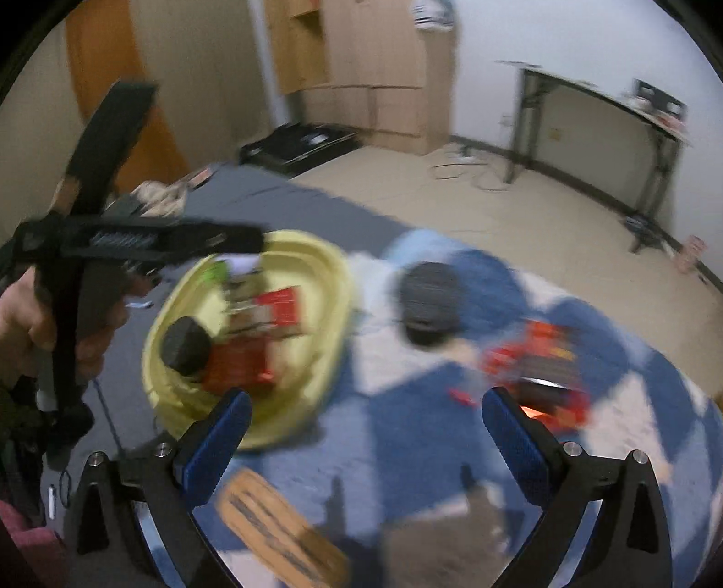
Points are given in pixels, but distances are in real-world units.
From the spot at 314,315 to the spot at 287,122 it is 239.4 centimeters.
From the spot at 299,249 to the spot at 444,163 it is 149.4 centimeters.
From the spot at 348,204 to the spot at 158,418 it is 42.4 centimeters.
